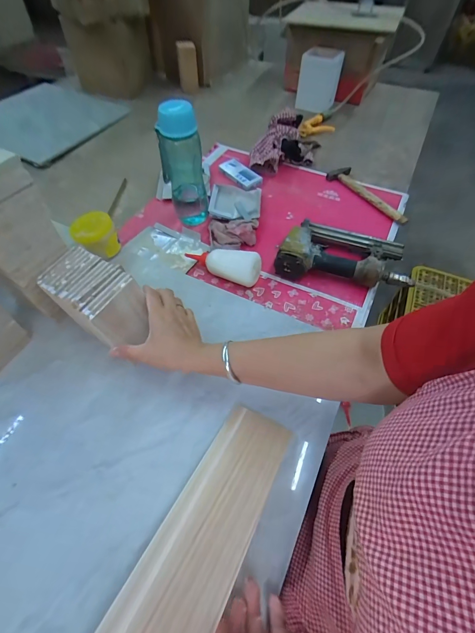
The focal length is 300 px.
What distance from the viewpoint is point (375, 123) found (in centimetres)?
103.4

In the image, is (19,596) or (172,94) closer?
(19,596)

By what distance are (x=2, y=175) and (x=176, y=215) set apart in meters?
0.385

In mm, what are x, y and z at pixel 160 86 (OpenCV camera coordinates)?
(-303, -908, 1180)

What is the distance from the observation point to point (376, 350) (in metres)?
0.306

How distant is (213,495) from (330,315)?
34.9cm

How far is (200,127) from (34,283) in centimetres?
125.8

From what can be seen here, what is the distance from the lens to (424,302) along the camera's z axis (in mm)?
1043

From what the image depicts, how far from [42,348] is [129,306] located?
0.571 ft

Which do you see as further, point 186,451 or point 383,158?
point 383,158

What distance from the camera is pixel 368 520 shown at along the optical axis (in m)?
0.216

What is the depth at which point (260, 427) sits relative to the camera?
413 mm

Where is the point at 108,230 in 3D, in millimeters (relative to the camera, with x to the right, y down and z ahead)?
(-240, -160, 554)

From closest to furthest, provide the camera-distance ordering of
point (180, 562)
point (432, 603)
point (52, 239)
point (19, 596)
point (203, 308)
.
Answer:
point (432, 603) < point (180, 562) < point (19, 596) < point (52, 239) < point (203, 308)

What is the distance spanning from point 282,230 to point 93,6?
36.29 inches

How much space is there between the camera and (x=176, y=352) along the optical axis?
405 millimetres

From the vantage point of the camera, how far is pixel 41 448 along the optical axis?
0.404 meters

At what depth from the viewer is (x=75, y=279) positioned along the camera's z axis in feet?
1.434

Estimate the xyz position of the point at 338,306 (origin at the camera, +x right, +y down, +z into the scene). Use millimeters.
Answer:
(186, -18, 553)

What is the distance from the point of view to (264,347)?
0.370 metres

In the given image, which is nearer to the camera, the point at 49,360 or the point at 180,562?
the point at 180,562

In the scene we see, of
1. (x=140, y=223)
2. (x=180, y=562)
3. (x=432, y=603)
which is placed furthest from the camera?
(x=140, y=223)

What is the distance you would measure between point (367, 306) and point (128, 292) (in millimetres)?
416
